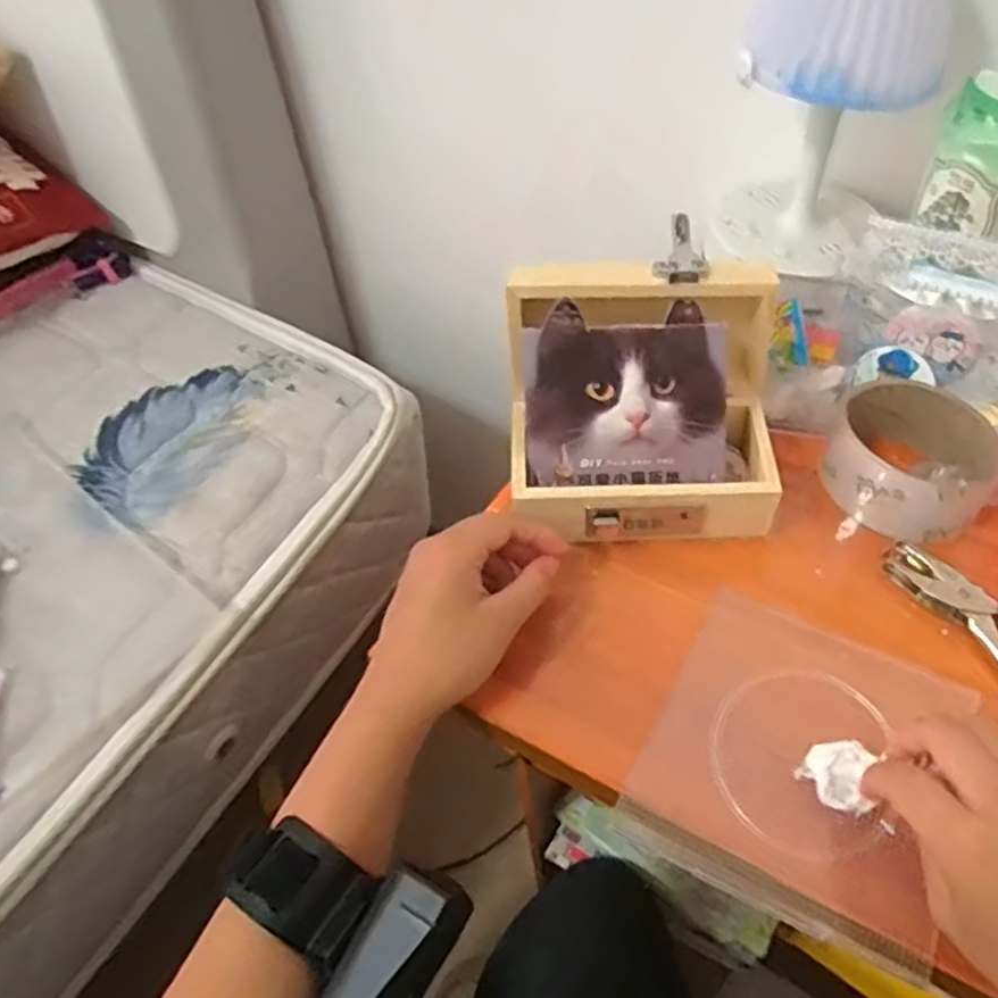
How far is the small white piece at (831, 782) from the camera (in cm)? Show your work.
Edge pixels: (801, 762), (877, 762)
Physical size: about 3.4 cm
Size in the image = 877 - 801 = 76 px
Focal length: about 770 px
Depth = focal length * physical size / size in the image = 770 * 3.4 / 76 = 34.4 cm
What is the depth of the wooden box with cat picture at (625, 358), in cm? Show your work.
Edge pixels: (677, 215), (675, 539)
Physical size: about 17.9 cm
Size in the image = sqrt((677 - 675)^2 + (539 - 215)^2) = 324 px
Depth = focal length * physical size / size in the image = 770 * 17.9 / 324 = 42.5 cm
